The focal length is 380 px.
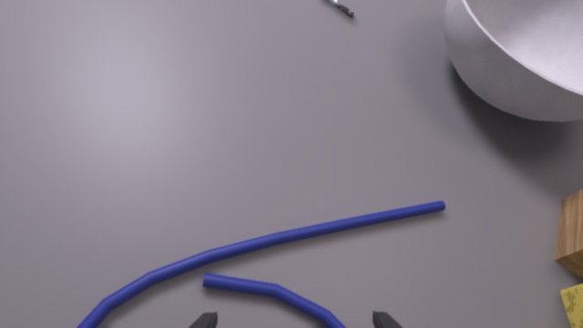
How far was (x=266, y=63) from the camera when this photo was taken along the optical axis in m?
0.268

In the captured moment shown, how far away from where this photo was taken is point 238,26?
11.04 inches

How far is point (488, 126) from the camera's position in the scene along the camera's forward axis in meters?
0.289

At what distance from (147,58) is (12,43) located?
0.246 feet

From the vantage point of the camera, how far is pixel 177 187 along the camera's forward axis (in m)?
0.203

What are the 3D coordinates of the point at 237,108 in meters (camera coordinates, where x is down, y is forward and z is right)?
(-0.035, 0.240, -0.034)

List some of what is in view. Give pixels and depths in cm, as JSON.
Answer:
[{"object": "bolt", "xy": [343, 8], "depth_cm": 31.5}, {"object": "bowl", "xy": [531, 41], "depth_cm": 33.8}]

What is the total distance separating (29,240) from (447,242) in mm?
217

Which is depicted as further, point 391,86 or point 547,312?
point 391,86

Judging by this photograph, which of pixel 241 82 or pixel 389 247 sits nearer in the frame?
pixel 389 247

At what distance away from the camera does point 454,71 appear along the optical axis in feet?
1.033

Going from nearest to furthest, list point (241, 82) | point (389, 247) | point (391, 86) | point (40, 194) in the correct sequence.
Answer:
1. point (40, 194)
2. point (389, 247)
3. point (241, 82)
4. point (391, 86)

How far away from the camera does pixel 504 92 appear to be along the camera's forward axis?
0.836 feet

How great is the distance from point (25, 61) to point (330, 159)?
18.8 centimetres

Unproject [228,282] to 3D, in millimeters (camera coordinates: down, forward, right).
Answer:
(55, 178, -29)

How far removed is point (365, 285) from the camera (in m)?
0.200

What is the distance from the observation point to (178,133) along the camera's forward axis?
0.221 metres

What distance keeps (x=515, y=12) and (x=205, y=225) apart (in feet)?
1.064
